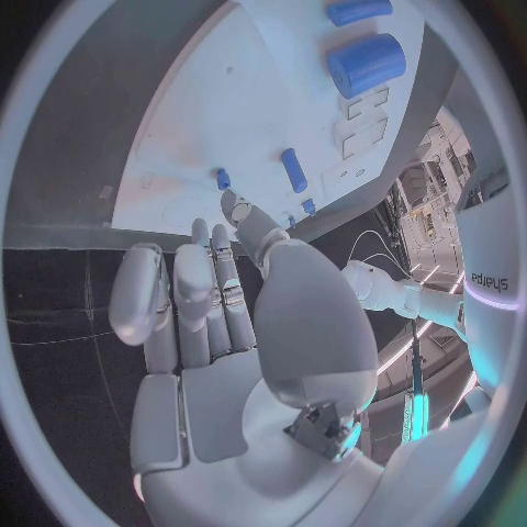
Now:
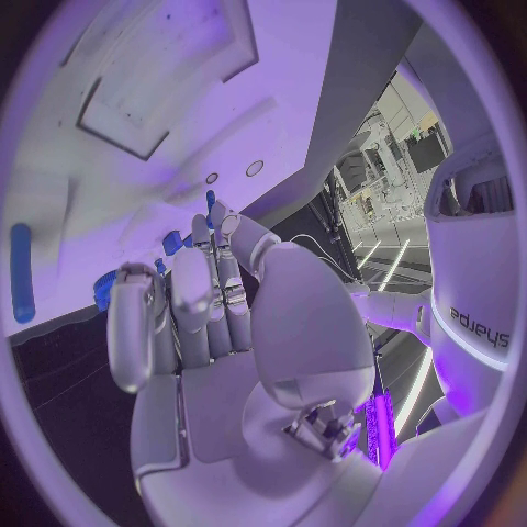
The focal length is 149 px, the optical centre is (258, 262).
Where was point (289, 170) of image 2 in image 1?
[370, 177]
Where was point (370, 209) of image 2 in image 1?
[431, 227]
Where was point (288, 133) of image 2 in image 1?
[376, 157]
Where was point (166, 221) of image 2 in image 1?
[312, 190]
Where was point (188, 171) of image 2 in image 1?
[336, 168]
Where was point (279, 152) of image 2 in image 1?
[369, 166]
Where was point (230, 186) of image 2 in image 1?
[344, 180]
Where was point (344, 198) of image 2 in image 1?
[404, 212]
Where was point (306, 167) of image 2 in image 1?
[381, 176]
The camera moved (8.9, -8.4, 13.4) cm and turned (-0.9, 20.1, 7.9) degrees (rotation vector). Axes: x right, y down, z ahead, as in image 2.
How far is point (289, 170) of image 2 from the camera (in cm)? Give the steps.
Same point in image 1: (370, 177)
Lens distortion: too large to triangulate
Depth ≈ 22.0 cm
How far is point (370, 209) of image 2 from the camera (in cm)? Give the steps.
Same point in image 1: (431, 227)
Lens distortion: too large to triangulate
Depth ≈ 281.8 cm
